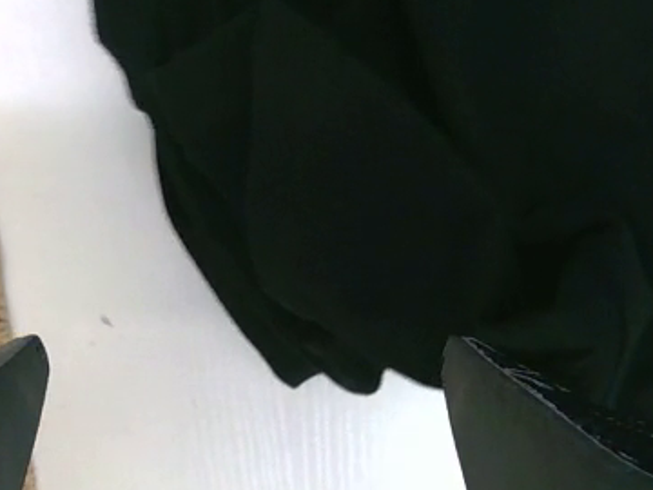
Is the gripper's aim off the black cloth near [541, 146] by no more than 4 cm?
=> No.
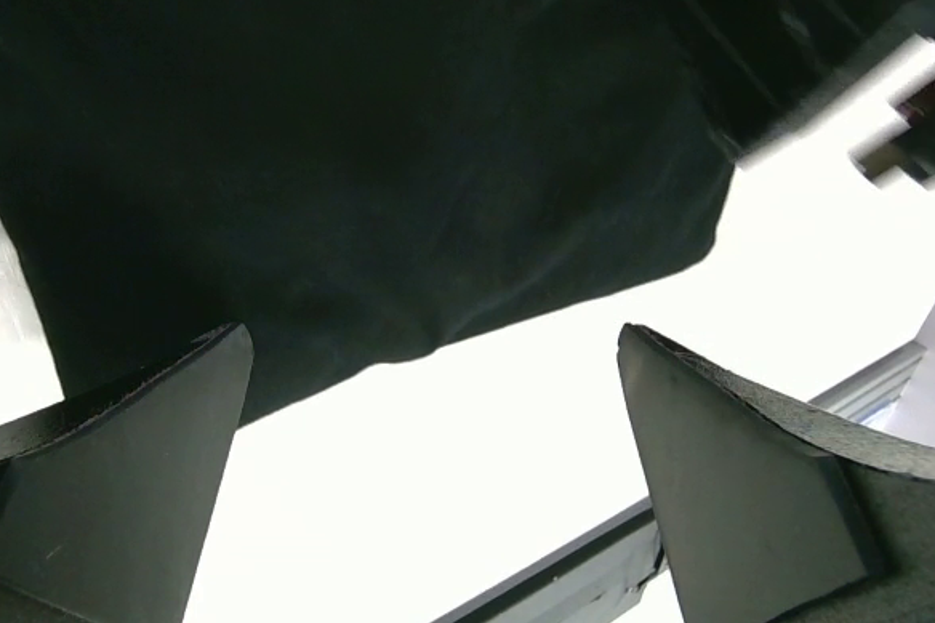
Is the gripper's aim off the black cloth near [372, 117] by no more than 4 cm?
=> Yes.
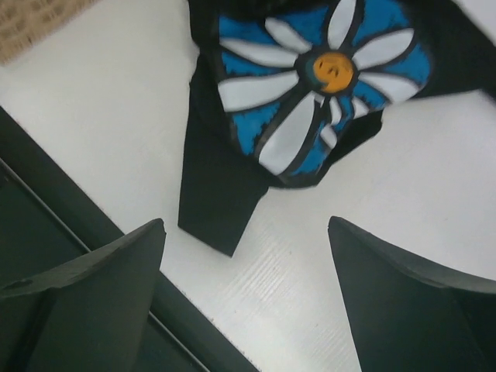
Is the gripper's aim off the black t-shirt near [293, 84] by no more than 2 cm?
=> No.
